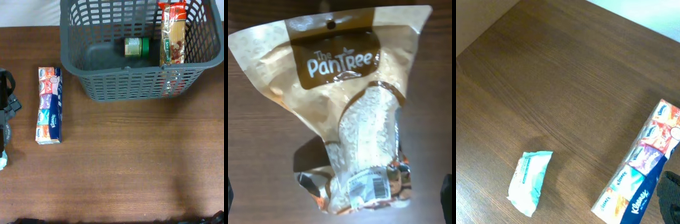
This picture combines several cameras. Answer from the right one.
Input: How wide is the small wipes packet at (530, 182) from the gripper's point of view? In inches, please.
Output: Probably around 2.4in.
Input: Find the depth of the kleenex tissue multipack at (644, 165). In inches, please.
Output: The kleenex tissue multipack at (644, 165) sits about 14.4in away.
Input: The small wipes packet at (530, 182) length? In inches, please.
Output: I'd guess 4.4in.
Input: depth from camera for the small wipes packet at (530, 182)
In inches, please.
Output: Roughly 15.2in.
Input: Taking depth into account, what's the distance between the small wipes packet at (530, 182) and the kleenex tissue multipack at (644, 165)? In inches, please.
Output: Somewhere around 8.4in.
